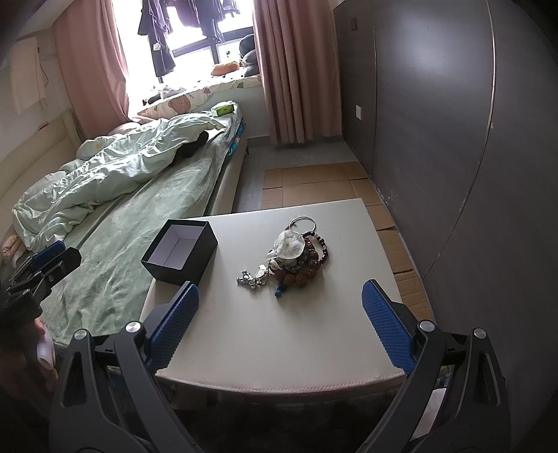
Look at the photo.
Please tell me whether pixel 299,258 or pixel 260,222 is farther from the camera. pixel 260,222
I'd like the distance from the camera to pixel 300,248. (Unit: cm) 33.8 centimeters
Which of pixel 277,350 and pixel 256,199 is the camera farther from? pixel 256,199
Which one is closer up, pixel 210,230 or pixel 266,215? pixel 210,230
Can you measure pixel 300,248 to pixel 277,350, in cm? 16.1 centimeters
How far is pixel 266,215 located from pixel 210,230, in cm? 13.1 centimeters
